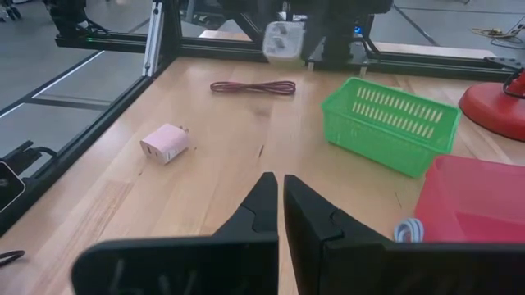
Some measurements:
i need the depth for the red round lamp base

41.5 centimeters

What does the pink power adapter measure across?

5.2 centimeters

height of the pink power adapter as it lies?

2.7 centimeters

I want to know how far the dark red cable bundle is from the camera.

47.4 centimeters

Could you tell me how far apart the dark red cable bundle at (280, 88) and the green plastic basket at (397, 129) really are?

20.3 centimeters

